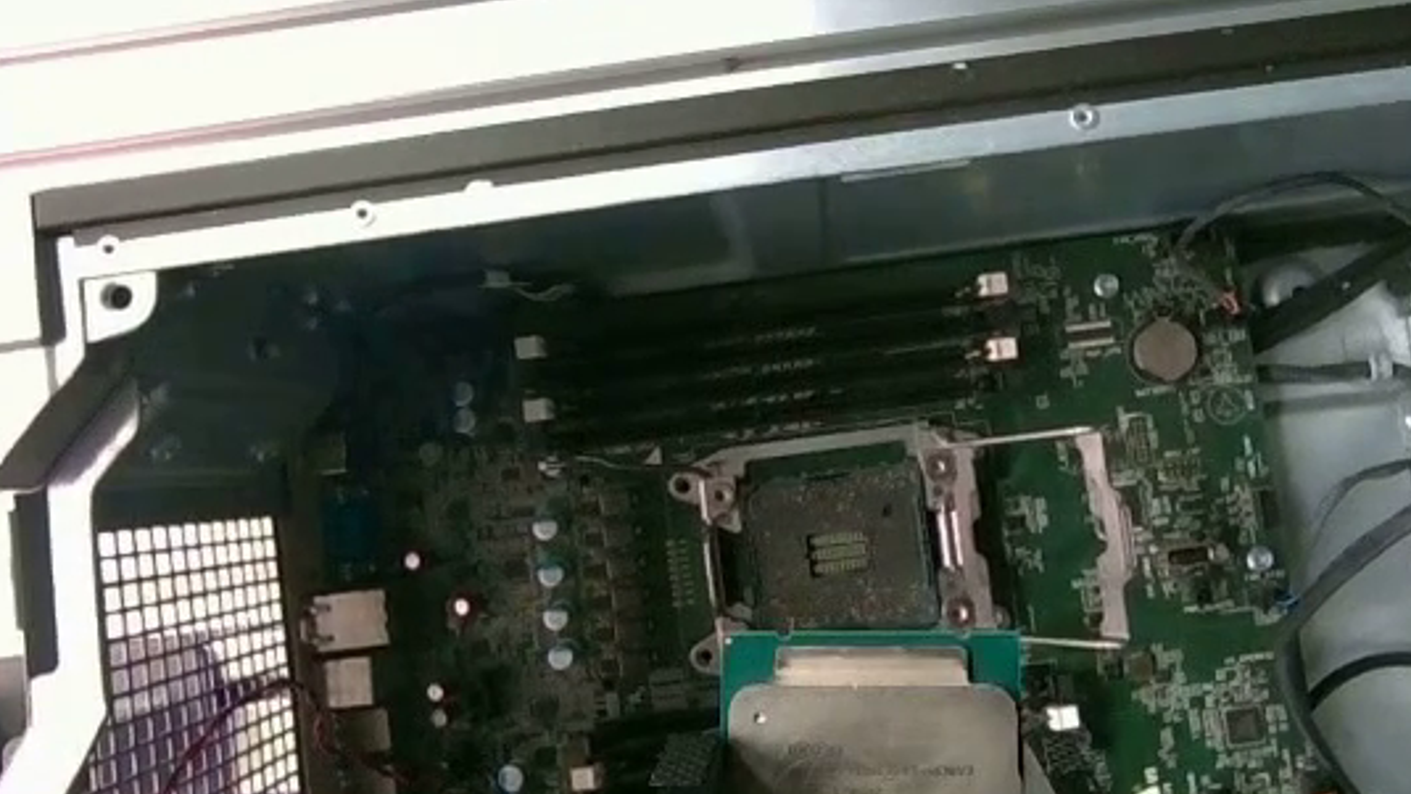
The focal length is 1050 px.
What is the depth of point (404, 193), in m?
0.199
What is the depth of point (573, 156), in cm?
19.9
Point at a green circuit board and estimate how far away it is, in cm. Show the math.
Pixel: (518, 441)
Edge pixels: (391, 631), (1284, 552)
Apparent size = √((1284 - 391)² + (631 - 552)²) = 896 px
Real size ≈ 28.4 cm
Distance from the camera = focal length × real size / apparent size = 1050 × 28.4 / 896 = 33.3 cm
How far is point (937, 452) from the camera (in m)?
0.335
